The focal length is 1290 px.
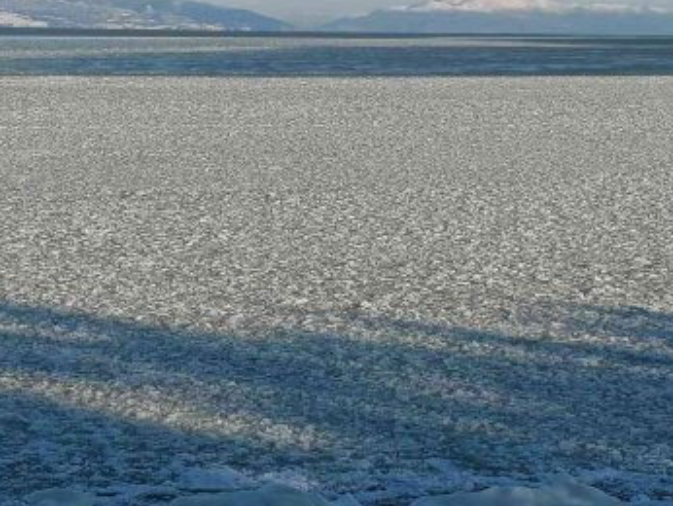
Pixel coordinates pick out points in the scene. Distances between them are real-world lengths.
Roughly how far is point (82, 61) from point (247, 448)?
132 ft

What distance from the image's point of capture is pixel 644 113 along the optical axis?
25.3m

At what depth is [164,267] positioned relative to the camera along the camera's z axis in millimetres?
10314

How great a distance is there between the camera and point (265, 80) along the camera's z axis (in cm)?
3506

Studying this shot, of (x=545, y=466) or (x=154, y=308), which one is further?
(x=154, y=308)

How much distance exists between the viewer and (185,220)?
12434mm

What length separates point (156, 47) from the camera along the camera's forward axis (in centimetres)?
5964

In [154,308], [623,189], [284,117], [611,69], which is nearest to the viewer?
[154,308]

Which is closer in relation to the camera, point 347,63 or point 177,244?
point 177,244

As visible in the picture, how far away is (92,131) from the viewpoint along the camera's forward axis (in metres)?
20.9

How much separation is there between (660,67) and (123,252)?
3953cm

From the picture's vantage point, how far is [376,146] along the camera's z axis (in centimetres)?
1910

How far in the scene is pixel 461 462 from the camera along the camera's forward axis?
20.0 ft

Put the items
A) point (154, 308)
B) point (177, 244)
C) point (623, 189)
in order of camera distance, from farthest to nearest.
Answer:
point (623, 189) > point (177, 244) > point (154, 308)

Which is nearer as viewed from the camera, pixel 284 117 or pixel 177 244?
pixel 177 244

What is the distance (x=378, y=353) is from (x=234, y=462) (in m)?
2.02

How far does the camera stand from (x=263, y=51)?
56277 millimetres

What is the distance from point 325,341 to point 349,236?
11.9 ft

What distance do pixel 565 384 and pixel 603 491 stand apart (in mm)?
1659

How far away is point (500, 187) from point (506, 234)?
10.1 ft

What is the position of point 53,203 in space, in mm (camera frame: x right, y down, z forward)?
(-2925, -512, 13335)

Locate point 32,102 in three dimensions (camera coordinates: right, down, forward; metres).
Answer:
(-6.21, -3.07, 26.34)

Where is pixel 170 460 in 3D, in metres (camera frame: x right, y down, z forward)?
(-0.78, 0.97, 6.05)
